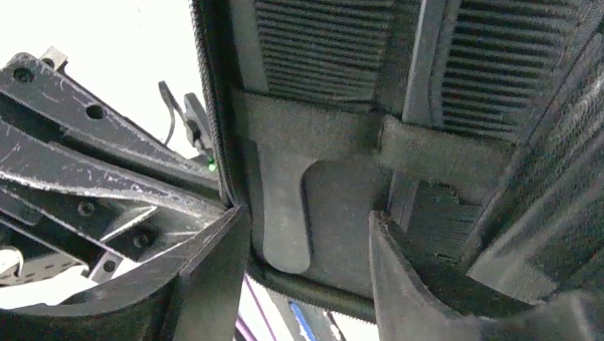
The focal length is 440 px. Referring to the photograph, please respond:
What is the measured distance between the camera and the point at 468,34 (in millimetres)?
90

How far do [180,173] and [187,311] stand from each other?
0.330 ft

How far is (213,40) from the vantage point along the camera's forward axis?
110 mm

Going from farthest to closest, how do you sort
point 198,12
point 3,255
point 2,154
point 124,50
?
point 124,50 → point 3,255 → point 2,154 → point 198,12

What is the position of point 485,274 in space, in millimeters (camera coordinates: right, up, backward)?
(62, -35, -144)

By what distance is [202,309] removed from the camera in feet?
0.310

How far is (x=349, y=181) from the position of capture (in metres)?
0.136

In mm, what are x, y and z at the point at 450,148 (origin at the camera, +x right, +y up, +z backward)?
(38, 6, -109)

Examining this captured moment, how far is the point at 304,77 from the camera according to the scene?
11.0cm

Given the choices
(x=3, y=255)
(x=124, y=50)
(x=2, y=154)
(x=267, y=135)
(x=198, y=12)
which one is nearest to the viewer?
(x=198, y=12)

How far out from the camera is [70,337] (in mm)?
48

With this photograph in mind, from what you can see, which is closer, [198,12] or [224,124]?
[198,12]

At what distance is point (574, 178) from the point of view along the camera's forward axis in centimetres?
10.7

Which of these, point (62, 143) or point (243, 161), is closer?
point (243, 161)

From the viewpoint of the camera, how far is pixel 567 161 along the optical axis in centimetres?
10.5

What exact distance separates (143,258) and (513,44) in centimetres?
18.4

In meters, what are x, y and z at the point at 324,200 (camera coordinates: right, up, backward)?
(0.008, -0.010, -0.146)

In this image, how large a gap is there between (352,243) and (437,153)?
6.1 centimetres

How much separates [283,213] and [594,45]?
105 millimetres

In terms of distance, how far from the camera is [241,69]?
114mm

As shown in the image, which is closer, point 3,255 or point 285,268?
point 285,268

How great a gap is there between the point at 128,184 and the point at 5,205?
2.38 inches

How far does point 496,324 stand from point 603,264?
0.092 metres
